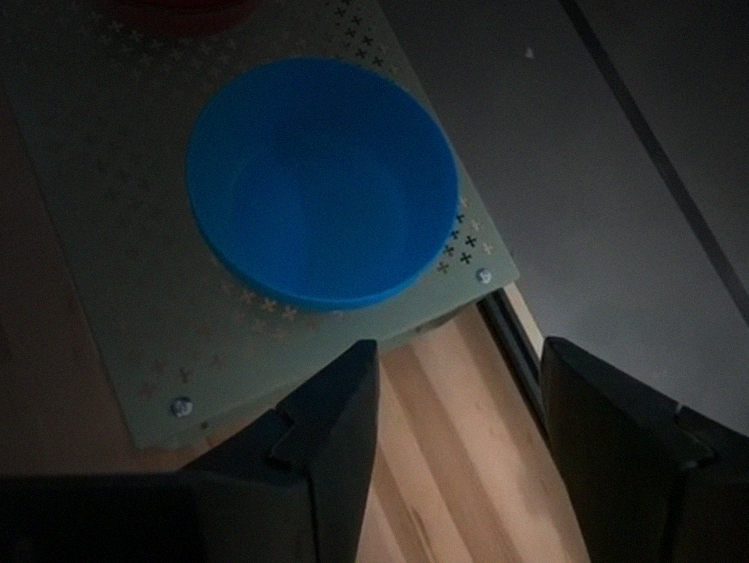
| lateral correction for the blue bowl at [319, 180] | 6 cm to the left |
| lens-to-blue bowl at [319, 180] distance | 27 cm |
